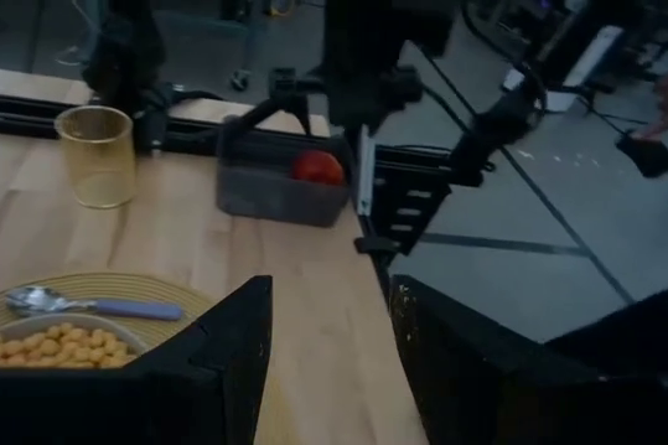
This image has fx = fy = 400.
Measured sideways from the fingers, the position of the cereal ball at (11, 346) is 23.4cm to the left.
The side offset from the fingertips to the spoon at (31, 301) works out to 27.5cm to the left.
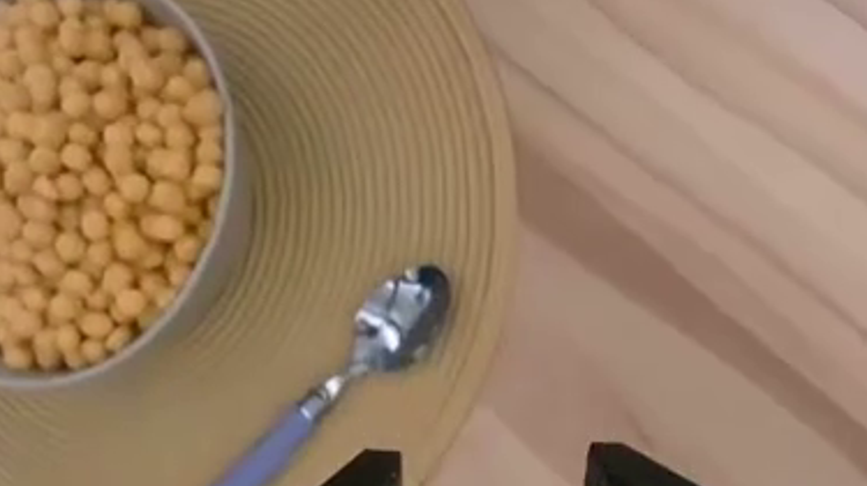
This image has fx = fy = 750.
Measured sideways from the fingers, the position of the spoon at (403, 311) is 2.1cm to the left.
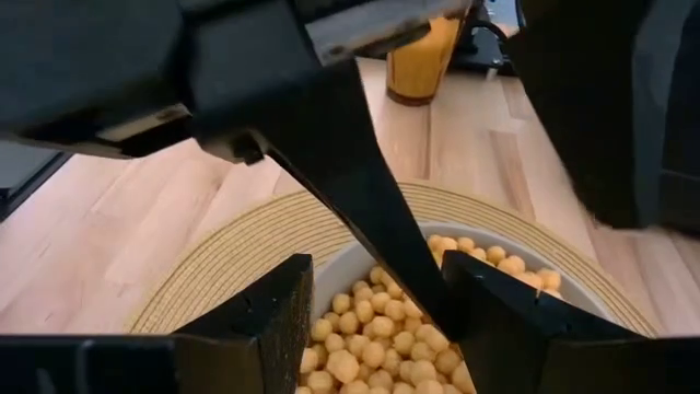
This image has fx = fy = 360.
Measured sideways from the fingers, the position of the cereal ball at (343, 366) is 1.1cm to the left.
